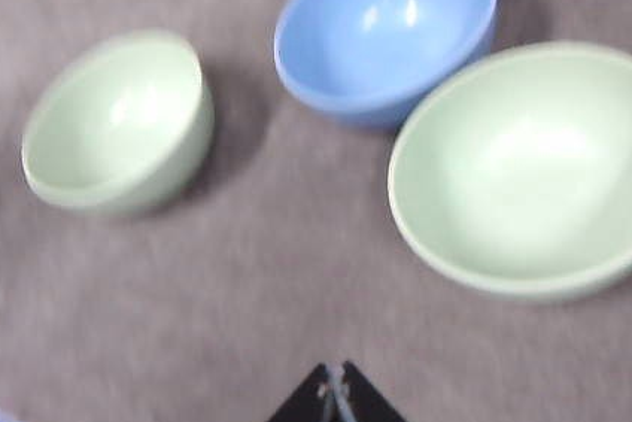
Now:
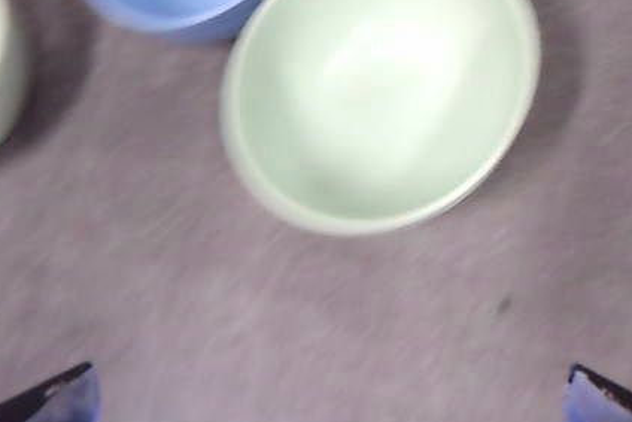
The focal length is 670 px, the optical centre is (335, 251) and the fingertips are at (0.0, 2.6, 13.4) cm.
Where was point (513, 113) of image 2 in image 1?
out of view
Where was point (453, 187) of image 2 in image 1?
[604, 260]
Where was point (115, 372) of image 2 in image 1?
[240, 399]
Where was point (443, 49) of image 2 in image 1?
[599, 153]
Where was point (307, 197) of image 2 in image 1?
[451, 256]
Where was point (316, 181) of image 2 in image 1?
[461, 247]
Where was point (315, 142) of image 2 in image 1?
[464, 217]
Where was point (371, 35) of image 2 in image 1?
[529, 134]
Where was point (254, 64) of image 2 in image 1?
[414, 143]
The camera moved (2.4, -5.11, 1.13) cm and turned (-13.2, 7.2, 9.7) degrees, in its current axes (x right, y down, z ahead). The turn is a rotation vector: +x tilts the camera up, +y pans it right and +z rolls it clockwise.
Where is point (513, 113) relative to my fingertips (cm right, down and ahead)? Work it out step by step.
Match in image 1: out of view, so can't triangulate
Estimated depth: about 27.1 cm
Right of the camera = (x - centre x) * depth / focal length = (513 - 335) * 27.1 / 670 = 7.2 cm
Down from the camera = (y - centre y) * depth / focal length = (113 - 251) * 27.1 / 670 = -5.6 cm
From the fingertips = (right, down, depth) - fingertips = (7.2, -5.6, 27.1) - (0.0, 2.6, 13.4) = (7.2, -8.2, 13.7) cm
Is that point where the fingertips would close? no
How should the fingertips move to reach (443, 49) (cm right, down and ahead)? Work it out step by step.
Match in image 1: (599, 153)
Lens distortion: small
With the camera's turn undone = (599, 153) rotated by (13.2, -7.2, -9.7) degrees = (487, -44)
Parallax in y = -44 - 49 = -93 px
Pixels from centre = -44 - 251 = -295 px
Depth = (focal length * move down - pixels from centre * move ahead) / parallax = (670 * (-5.11) - (-295) * 1.13) / (-93) = (-3423.7 - (-333.35)) / (-93) = -3090.35 / (-93) = 33.2 cm
Right of the camera = (x - centre x) * depth / focal length = (443 - 335) * 33.2 / 670 = 5.4 cm
Down from the camera = (y - centre y) * depth / focal length = (49 - 251) * 33.2 / 670 = -10.0 cm
From the fingertips = (right, down, depth) - fingertips = (5.4, -10.0, 33.2) - (0.0, 2.6, 13.4) = (5.4, -12.6, 19.8) cm
Is that point where the fingertips would close? no
